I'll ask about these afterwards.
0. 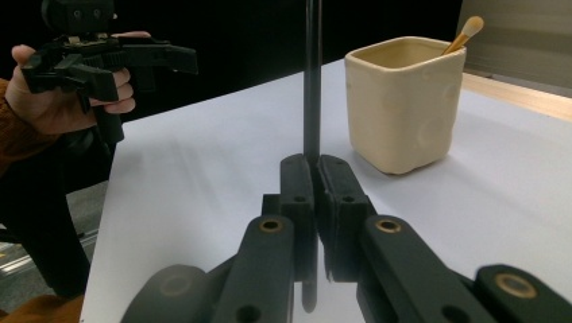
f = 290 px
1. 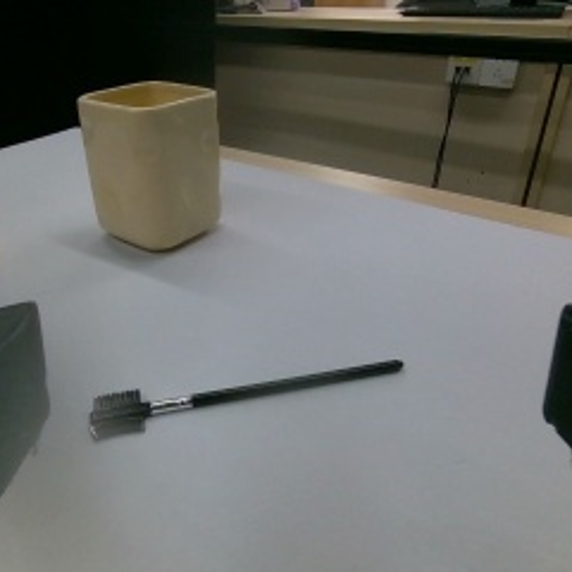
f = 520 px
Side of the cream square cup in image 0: right.
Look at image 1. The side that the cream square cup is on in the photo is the left.
